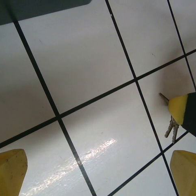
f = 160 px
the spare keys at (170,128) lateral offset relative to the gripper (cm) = 9.6 to the right
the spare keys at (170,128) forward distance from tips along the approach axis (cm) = 10.4
